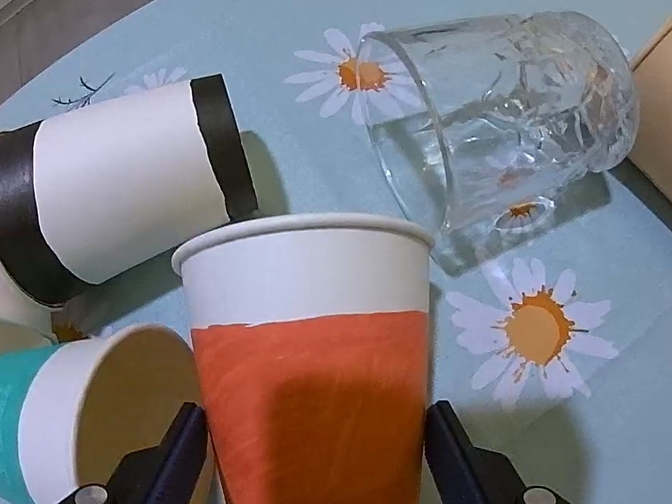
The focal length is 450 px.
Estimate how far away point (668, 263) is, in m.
0.15
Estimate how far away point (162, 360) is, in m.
0.13
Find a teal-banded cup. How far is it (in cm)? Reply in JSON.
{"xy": [36, 424], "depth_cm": 9.5}
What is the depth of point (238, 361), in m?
0.10
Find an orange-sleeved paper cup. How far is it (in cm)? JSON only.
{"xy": [310, 310], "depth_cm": 9.8}
